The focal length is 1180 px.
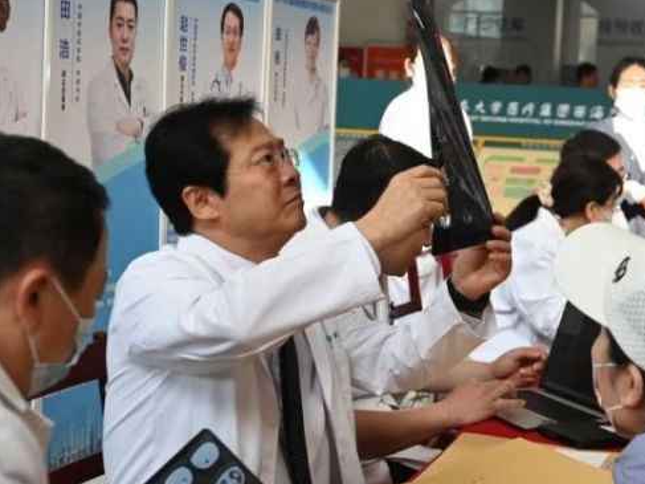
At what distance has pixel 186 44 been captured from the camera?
421 cm

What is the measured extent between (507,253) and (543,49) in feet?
36.7

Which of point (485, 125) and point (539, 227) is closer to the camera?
point (539, 227)

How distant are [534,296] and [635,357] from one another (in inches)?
85.9

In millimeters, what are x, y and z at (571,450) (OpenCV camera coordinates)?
(486, 407, 2284)

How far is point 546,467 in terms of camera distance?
207 cm

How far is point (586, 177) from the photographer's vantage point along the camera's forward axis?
3.71m

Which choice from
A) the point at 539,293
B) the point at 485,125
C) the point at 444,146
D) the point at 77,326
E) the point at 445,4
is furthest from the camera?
the point at 445,4

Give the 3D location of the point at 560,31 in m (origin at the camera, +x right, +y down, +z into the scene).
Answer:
(2.64, -2.34, 12.95)

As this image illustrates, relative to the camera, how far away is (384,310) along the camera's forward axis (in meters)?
2.88

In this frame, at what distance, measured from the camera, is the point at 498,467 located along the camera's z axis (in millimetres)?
2070

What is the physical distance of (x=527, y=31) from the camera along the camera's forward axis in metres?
13.1

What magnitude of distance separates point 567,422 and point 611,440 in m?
0.15

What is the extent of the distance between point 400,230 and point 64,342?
0.67 meters

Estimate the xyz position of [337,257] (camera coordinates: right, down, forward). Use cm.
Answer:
(2, 2, 173)

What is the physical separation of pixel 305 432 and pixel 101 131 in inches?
80.6

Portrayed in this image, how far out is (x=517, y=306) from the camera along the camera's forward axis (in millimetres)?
3628

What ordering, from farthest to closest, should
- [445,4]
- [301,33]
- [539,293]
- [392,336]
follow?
[445,4] > [301,33] > [539,293] > [392,336]

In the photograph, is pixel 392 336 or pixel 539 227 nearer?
pixel 392 336

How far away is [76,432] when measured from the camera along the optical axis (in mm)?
3893

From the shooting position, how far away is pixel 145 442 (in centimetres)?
192

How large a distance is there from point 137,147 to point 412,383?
1.79 meters

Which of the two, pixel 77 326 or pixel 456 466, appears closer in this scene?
pixel 77 326
